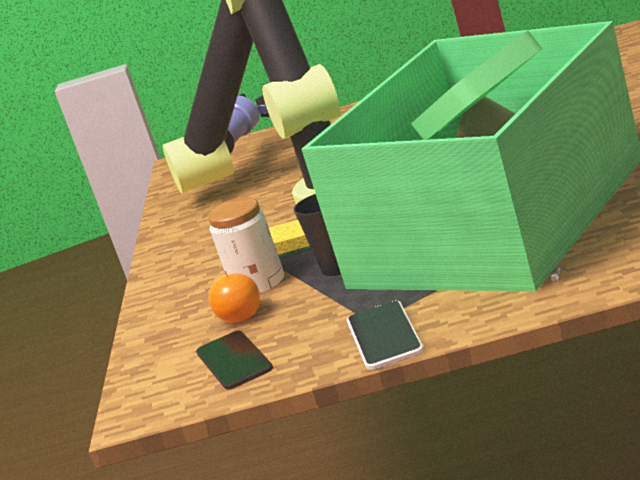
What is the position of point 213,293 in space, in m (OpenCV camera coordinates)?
(-0.150, 0.075, 1.995)

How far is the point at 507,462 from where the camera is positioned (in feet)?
9.475

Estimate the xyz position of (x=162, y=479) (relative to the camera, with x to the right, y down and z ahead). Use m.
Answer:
(-0.359, 0.546, 3.226)

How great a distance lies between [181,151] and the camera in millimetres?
2434

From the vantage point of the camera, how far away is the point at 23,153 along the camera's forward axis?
465.8 centimetres

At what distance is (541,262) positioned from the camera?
1.854 metres

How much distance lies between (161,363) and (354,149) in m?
0.406

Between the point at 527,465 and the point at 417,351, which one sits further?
the point at 527,465

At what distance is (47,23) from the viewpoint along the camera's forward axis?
4536mm

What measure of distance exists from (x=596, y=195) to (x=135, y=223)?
2329 millimetres

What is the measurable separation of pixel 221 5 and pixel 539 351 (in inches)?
52.02

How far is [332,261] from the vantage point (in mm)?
2053

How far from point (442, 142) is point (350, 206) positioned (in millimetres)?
192

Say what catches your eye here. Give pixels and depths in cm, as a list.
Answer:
- tray (476, 85): 192.7 cm

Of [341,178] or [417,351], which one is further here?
[341,178]

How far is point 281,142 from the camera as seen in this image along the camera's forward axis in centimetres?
268.9

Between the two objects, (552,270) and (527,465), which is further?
(527,465)

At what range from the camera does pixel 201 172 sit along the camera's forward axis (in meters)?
2.442
